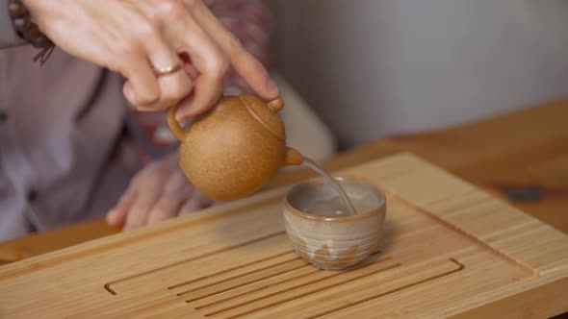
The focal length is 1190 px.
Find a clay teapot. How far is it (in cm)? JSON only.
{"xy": [234, 146], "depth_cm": 81.9}
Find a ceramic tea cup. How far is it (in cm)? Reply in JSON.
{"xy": [334, 228], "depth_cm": 83.4}
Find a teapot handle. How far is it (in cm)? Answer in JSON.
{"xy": [174, 123], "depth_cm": 84.1}
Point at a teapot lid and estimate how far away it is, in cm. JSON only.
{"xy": [266, 113], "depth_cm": 83.5}
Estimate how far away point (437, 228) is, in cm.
92.8
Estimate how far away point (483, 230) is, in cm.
91.3
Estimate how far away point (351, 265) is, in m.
0.87
